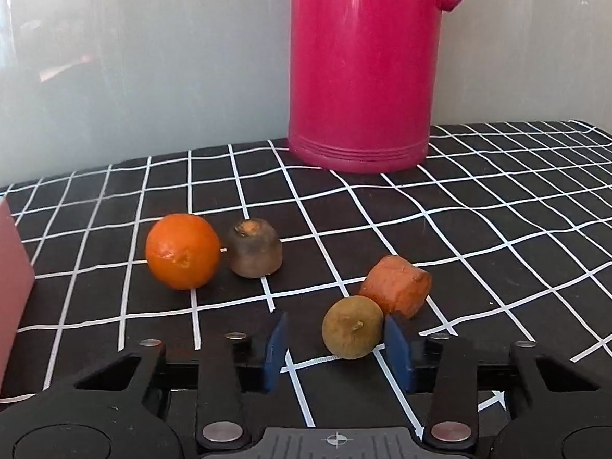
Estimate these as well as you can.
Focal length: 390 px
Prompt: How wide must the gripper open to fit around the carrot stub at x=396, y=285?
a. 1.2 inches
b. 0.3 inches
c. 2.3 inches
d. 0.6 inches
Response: a

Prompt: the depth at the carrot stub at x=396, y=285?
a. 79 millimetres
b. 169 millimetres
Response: b

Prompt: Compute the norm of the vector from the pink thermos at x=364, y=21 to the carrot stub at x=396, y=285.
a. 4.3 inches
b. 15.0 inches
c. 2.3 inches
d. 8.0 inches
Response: d

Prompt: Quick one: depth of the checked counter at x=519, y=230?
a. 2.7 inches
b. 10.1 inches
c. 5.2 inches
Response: b

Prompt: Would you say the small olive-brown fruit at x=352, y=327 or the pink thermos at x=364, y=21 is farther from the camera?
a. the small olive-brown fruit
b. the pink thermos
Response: b

